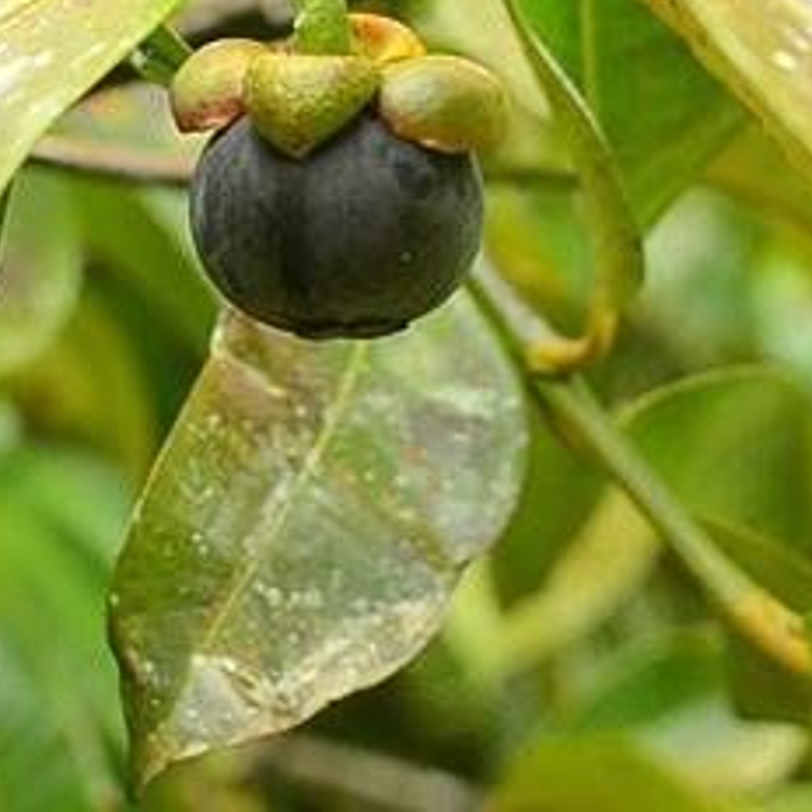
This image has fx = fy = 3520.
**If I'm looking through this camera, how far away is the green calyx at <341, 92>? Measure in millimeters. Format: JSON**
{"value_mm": 674}

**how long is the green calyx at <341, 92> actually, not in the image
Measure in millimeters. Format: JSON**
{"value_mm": 64}

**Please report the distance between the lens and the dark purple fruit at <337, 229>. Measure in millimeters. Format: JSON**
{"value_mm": 678}

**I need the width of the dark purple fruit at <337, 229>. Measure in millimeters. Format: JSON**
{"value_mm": 56}

